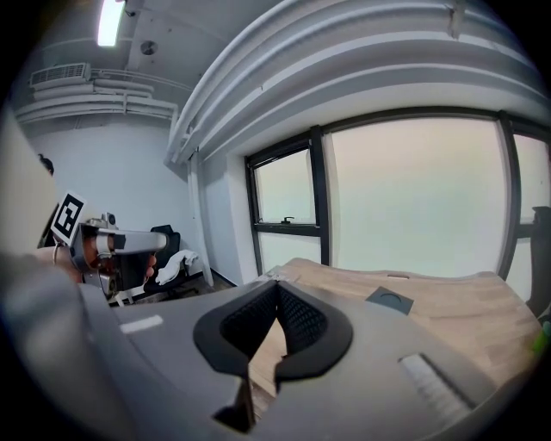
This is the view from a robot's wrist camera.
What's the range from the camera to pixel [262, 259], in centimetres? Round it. ~168 cm
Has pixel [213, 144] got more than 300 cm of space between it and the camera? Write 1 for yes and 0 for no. 0
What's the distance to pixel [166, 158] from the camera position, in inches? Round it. ~56 in
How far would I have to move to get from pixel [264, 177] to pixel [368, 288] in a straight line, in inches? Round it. ~55 in
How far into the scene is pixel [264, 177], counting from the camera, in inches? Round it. ~58 in
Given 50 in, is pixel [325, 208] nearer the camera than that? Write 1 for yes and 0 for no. 1
